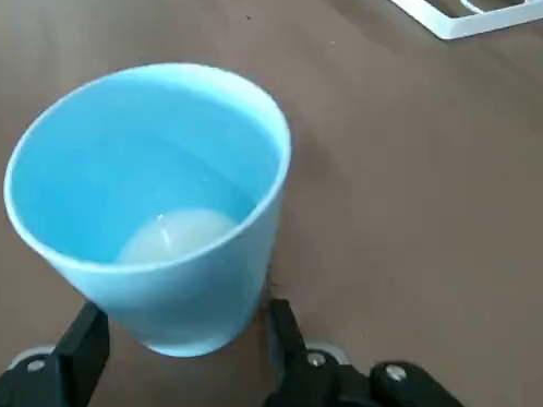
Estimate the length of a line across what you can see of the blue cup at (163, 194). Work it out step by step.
Real size ≈ 7.2 cm
Edge pixels: (82, 294), (254, 84)
Size in the image = √((254 - 82)² + (294 - 84)²) = 271 px
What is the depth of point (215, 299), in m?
0.112
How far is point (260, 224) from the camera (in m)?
0.097
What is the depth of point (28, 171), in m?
0.120
